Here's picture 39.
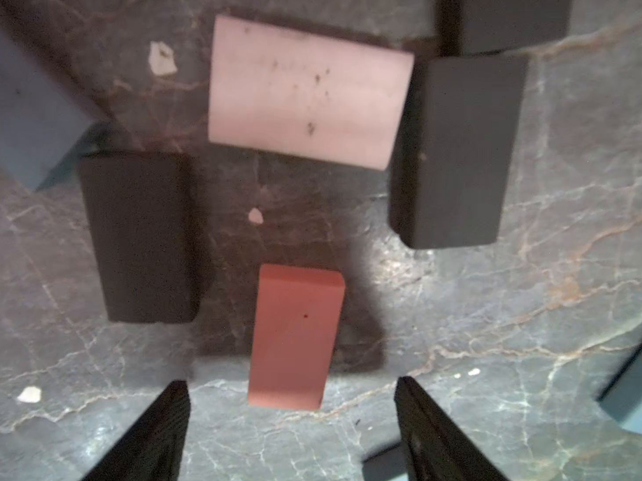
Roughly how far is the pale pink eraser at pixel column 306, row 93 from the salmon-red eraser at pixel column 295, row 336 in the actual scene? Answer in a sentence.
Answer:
In the real scene, the pale pink eraser at pixel column 306, row 93 and the salmon-red eraser at pixel column 295, row 336 are separated by 63 millimetres, point to point.
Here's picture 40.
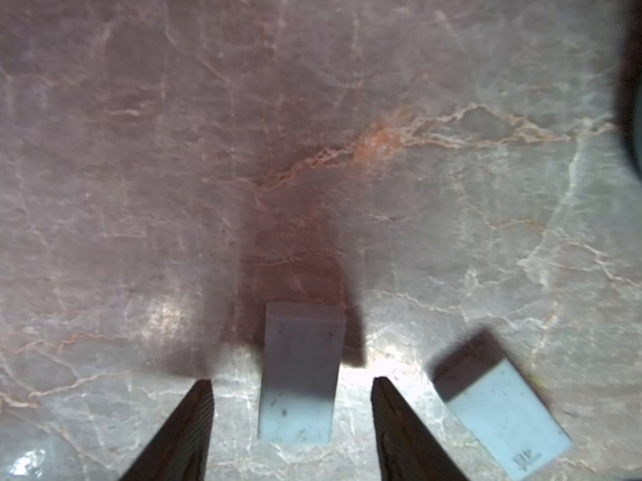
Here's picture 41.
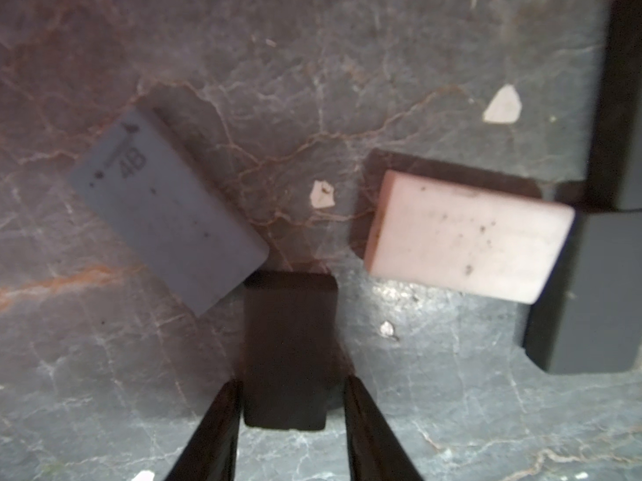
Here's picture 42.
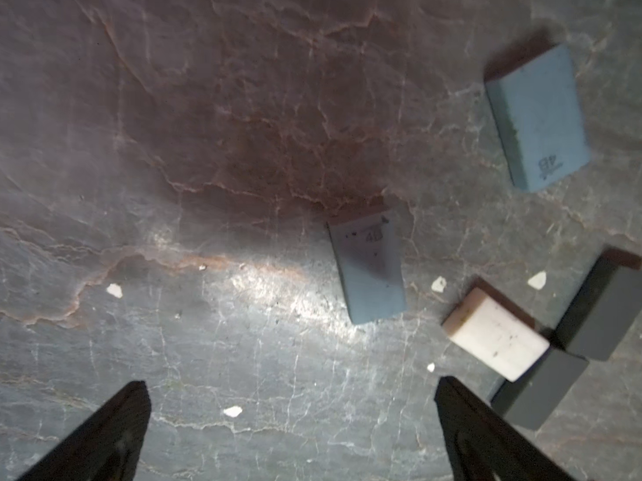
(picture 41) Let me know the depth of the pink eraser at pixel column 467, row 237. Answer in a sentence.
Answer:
The camera's distance to the pink eraser at pixel column 467, row 237 comes out to 71 millimetres.
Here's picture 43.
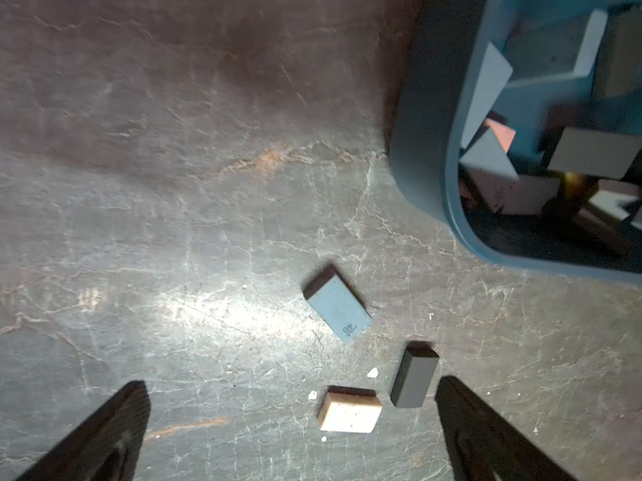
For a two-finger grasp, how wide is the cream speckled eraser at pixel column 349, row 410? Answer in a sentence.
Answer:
In reality, the cream speckled eraser at pixel column 349, row 410 is 28 millimetres wide.
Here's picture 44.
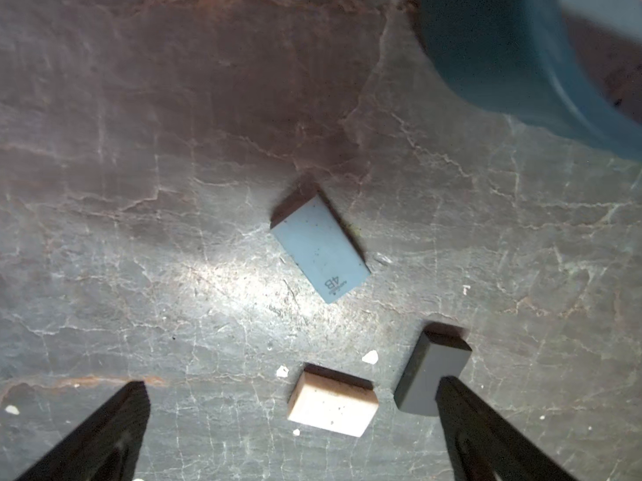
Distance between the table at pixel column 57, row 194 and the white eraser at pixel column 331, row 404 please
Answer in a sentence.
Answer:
The white eraser at pixel column 331, row 404 lies at a distance from the table at pixel column 57, row 194 of about 159 millimetres.
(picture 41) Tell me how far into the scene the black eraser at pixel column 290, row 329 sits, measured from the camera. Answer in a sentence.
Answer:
The camera's distance to the black eraser at pixel column 290, row 329 comes out to 79 millimetres.
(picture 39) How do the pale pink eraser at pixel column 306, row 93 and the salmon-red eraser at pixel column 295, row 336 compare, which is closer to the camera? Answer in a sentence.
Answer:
Comparing the pale pink eraser at pixel column 306, row 93 with the salmon-red eraser at pixel column 295, row 336, the nearer to the camera is the pale pink eraser.
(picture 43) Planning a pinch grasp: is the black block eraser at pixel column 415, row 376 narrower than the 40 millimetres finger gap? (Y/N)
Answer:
Y.
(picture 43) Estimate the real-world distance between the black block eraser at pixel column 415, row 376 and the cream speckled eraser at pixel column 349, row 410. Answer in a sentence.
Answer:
The black block eraser at pixel column 415, row 376 and the cream speckled eraser at pixel column 349, row 410 are 55 millimetres apart.
